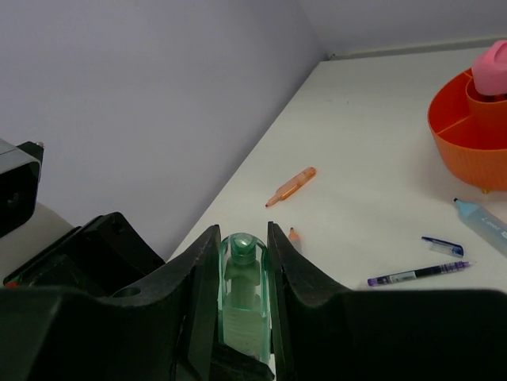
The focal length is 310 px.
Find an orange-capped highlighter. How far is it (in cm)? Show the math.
Position in the image: (282, 194)
Edges: (265, 205), (315, 169)
Apparent size = sqrt((315 - 265)^2 + (205 - 169)^2) = 62 px
Actual size ≈ 11.5 cm
Depth = focal length * actual size / apparent size = 310 * 11.5 / 62 = 57.5 cm
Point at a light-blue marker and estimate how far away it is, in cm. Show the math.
Position in the image: (474, 216)
Edges: (476, 232), (491, 213)
Apparent size = sqrt((491 - 476)^2 + (232 - 213)^2) = 24 px
Actual size ≈ 2.6 cm
Depth = focal length * actual size / apparent size = 310 * 2.6 / 24 = 33.6 cm
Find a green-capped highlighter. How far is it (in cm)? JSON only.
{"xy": [243, 299], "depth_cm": 15.0}
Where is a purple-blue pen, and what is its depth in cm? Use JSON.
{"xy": [456, 266], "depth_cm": 35.2}
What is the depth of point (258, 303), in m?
0.153
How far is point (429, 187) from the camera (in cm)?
43.1
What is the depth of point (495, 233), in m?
0.343
